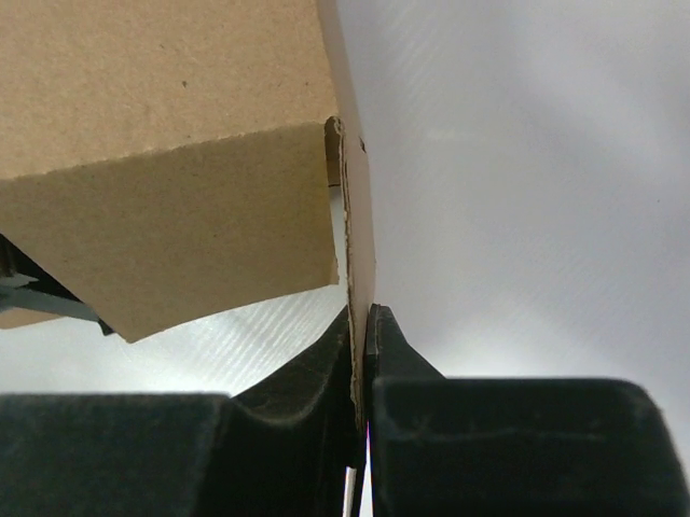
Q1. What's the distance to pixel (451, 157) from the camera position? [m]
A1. I'd say 0.253 metres.

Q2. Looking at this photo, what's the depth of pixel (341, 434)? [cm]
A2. About 7.4 centimetres.

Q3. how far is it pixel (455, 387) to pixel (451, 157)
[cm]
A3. approx 23.4 centimetres

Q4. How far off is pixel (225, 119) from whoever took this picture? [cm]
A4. Roughly 9.3 centimetres from the viewpoint.

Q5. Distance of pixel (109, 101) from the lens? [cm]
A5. Its depth is about 9.2 centimetres.

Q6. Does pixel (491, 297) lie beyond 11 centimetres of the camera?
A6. yes

